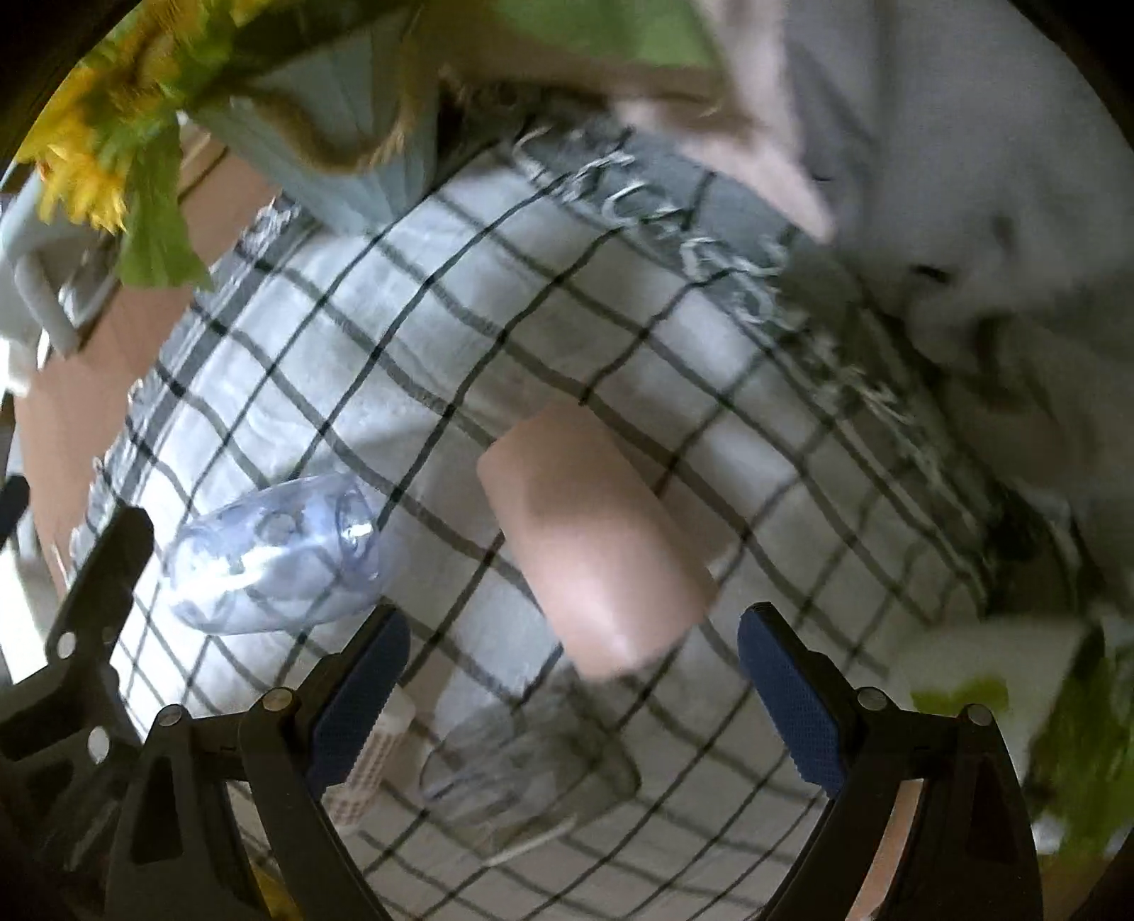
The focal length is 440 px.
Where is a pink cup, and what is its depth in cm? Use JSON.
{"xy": [595, 538], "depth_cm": 17.6}
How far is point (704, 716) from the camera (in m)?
0.233
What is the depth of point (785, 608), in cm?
24.7
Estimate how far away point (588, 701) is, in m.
0.224
